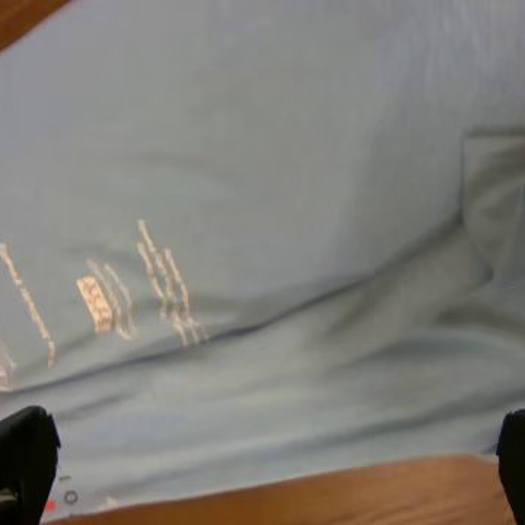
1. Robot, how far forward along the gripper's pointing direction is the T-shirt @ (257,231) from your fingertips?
18.9 cm
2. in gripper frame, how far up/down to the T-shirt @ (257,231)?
2.9 cm down
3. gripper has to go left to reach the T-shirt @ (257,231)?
Yes
